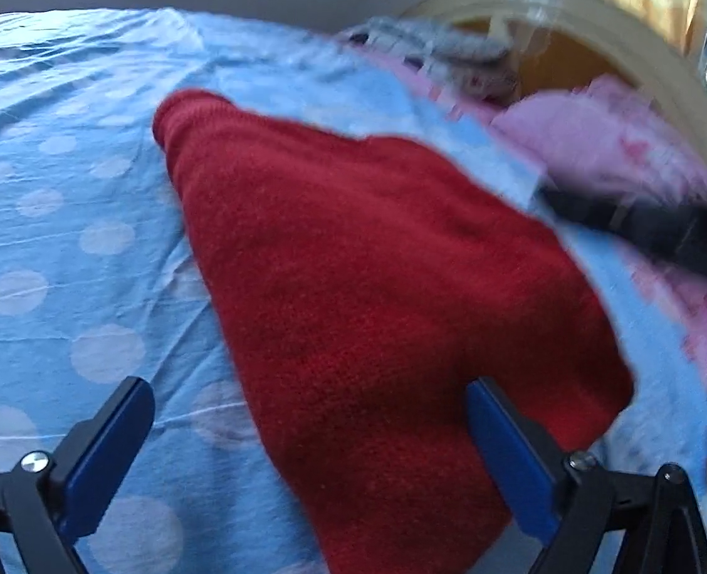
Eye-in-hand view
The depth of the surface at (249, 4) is 1513 millimeters.
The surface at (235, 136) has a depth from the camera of 175 millimeters.
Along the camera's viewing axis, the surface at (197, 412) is 123 millimeters out.
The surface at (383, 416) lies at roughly 104 millimeters from the camera.
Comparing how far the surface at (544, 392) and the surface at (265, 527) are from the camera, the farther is the surface at (544, 392).
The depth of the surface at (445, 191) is 207 millimeters.
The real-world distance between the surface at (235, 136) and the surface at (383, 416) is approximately 149 millimeters.
